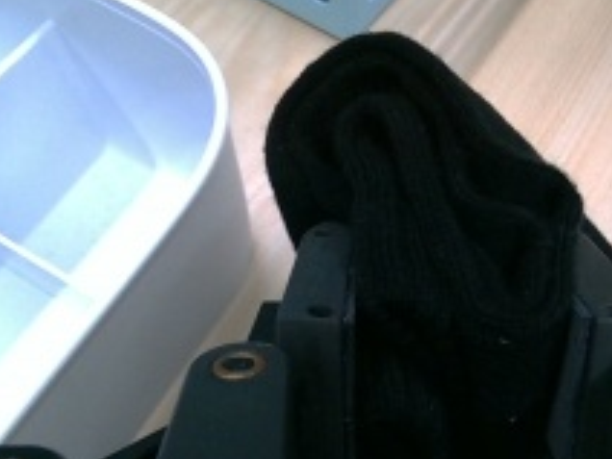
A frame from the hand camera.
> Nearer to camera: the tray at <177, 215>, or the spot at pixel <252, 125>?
The tray at <177, 215>.
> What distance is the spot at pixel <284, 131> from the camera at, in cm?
Roughly 10.4 centimeters.
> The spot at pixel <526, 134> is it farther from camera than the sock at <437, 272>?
Yep.
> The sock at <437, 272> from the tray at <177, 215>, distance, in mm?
Roughly 69 millimeters.
